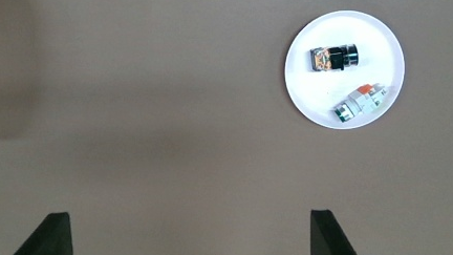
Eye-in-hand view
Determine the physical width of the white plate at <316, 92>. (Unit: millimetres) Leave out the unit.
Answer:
185
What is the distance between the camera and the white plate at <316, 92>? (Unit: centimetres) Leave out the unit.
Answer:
64.6
